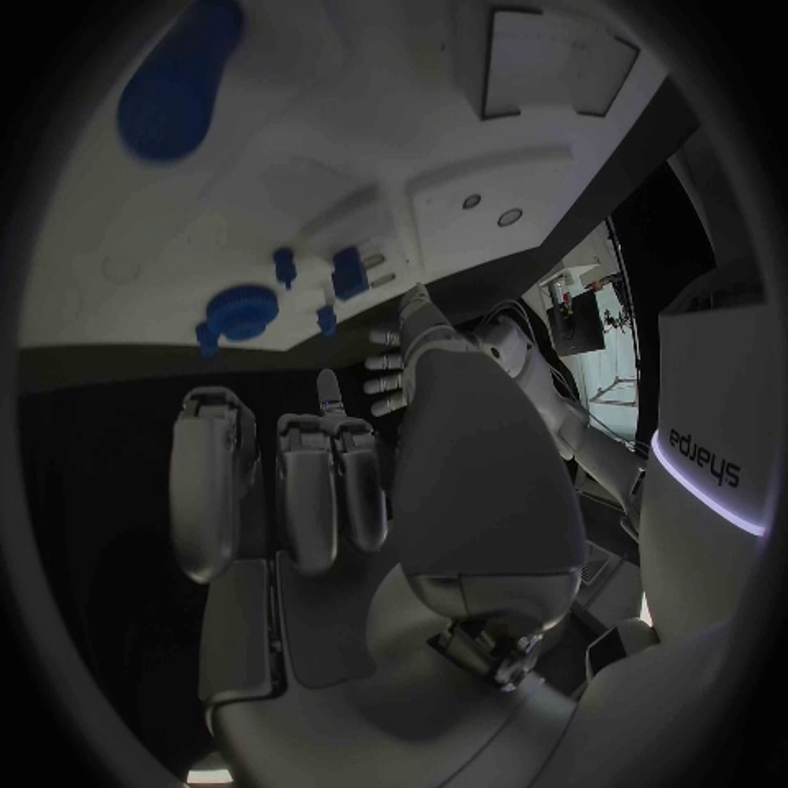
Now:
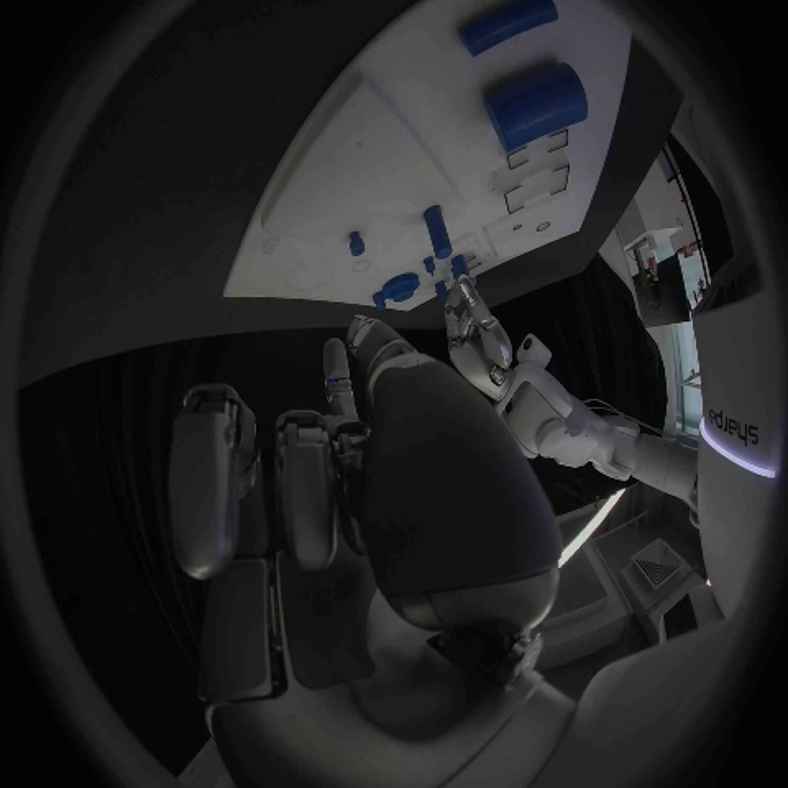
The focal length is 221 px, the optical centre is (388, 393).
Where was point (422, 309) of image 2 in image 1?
[303, 347]
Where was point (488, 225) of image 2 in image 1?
[419, 178]
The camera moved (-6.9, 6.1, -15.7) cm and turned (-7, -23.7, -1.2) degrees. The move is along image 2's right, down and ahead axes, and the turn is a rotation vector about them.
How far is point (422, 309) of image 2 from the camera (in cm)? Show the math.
In image 1: (303, 347)
Lens distortion: too large to triangulate
Estimated depth ~ 52.9 cm
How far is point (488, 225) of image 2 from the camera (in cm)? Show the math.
In image 1: (419, 178)
Lens distortion: too large to triangulate
Estimated depth ~ 23.0 cm
